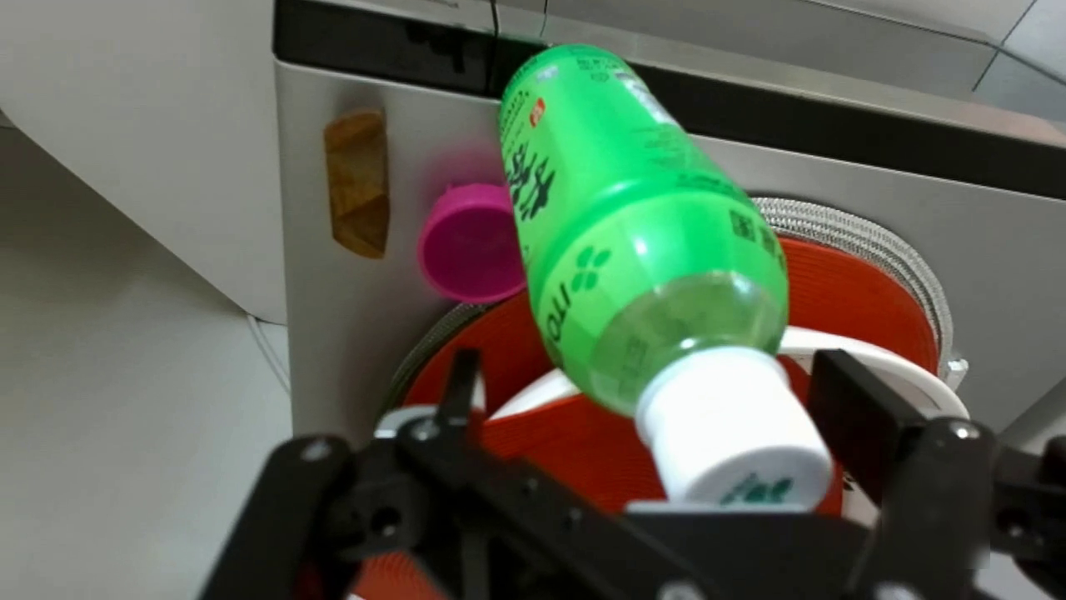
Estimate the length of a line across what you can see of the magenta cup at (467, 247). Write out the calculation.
Actual size ≈ 5.9 cm
Endpoints: (456, 185), (477, 303)
Apparent size = √((477 − 456)² + (303 − 185)²) = 120 px
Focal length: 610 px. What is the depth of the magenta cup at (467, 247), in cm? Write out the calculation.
Distance = focal length × actual size / apparent size = 610 × 5.9 / 120 = 30.0 cm
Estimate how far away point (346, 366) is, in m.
0.369
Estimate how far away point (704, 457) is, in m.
0.108
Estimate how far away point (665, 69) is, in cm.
27.4
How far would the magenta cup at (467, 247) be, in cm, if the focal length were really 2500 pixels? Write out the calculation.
Distance = focal length × actual size / apparent size = 2500 × 5.9 / 120 = 122.9 cm
